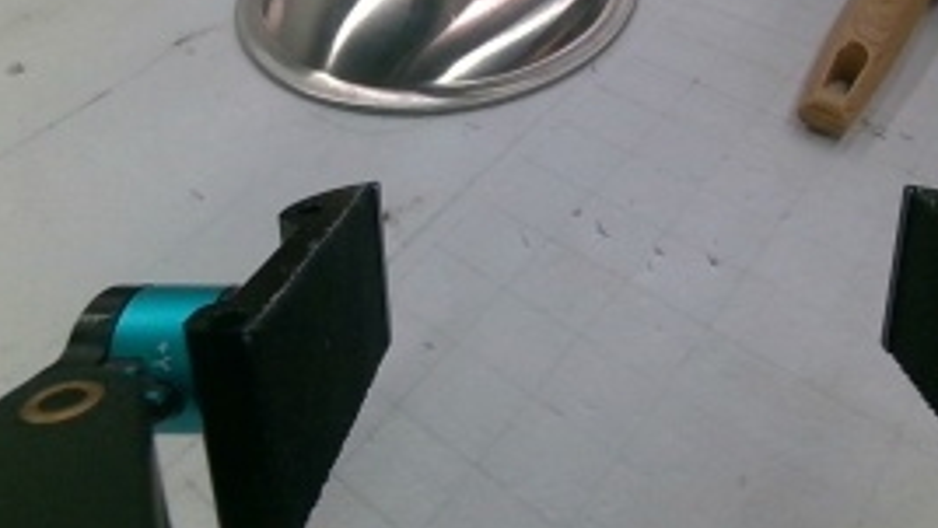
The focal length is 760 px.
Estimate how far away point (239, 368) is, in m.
0.069
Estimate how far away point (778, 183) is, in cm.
21.9
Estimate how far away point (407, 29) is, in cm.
25.9
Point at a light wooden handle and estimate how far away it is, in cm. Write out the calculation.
Pixel: (887, 8)
Edges: (848, 0), (908, 37)
Apparent size = √((908 − 848)² + (37 − 0)²) = 70 px
Real size ≈ 2.3 cm
Distance = focal length × real size ÷ apparent size = 760 × 2.3 ÷ 70 = 25.0 cm
